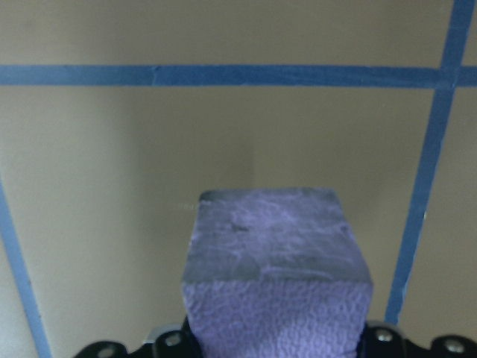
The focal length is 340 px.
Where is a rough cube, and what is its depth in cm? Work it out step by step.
Position in the image: (276, 276)
Opposite edges: (183, 273), (369, 273)
Apparent size = 369 - 183 = 186 px
True size ≈ 5.6 cm
Distance = focal length × true size / apparent size = 340 × 5.6 / 186 = 10.2 cm
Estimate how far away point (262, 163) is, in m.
0.186
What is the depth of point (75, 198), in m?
0.197
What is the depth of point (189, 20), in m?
0.159
